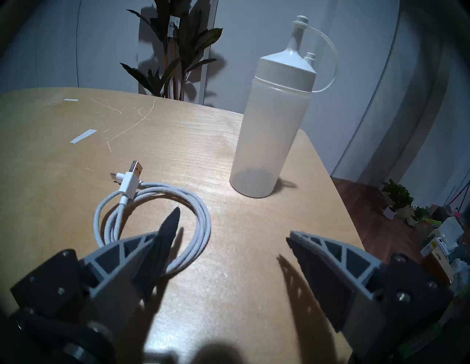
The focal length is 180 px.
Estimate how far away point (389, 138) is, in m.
1.56
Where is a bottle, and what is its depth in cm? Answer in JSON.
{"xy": [283, 81], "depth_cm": 12.0}
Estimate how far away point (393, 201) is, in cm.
160.5
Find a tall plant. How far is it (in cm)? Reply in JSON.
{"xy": [193, 42], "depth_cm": 106.1}
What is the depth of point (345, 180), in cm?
185.5
